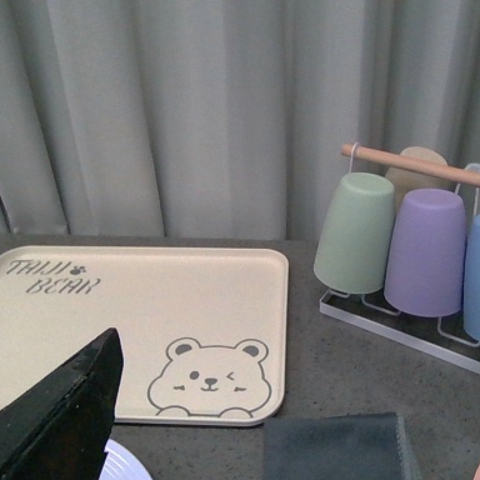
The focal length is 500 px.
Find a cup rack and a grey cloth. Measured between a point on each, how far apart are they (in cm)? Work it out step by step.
Cup rack: pixel (440, 336), depth ~ 51.5 cm
Grey cloth: pixel (345, 468), depth ~ 38.7 cm
Offset across the image ~ 13.9 cm
Depth offset = 51.5 - 38.7 = 12.8 cm
Straight-line distance = sqrt(offset across the image**2 + depth offset**2) = sqrt(13.9**2 + 12.8**2) = 18.9 cm
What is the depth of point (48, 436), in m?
0.073
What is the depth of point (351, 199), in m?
0.474
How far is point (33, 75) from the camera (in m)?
0.622
